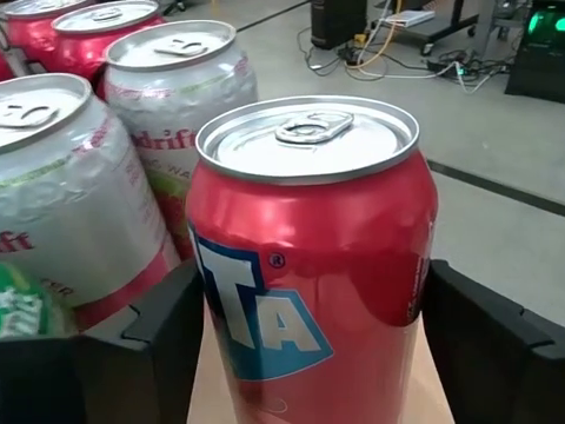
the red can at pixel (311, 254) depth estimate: 7.6 centimetres
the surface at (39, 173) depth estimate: 11.9 centimetres
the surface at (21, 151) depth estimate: 11.8 centimetres
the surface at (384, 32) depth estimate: 291.4 centimetres
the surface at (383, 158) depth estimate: 8.0 centimetres
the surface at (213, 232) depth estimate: 8.2 centimetres
